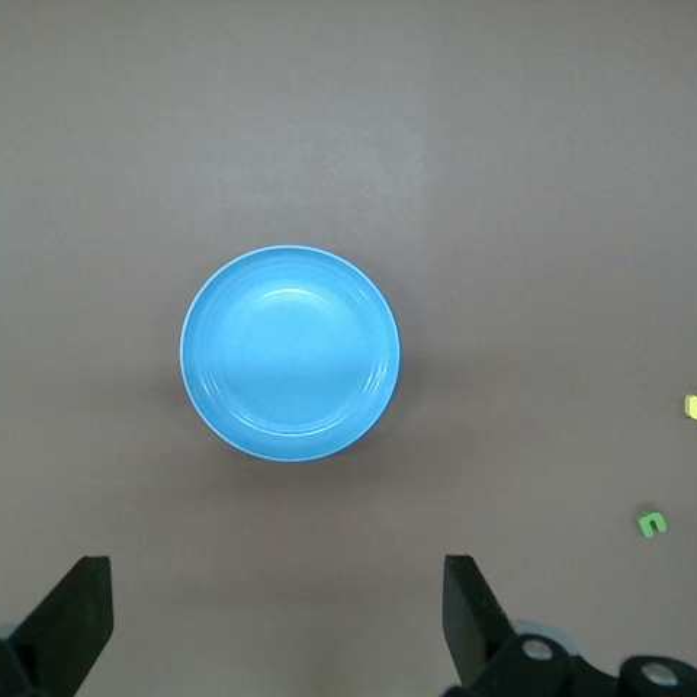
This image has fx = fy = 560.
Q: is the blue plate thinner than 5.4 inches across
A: No
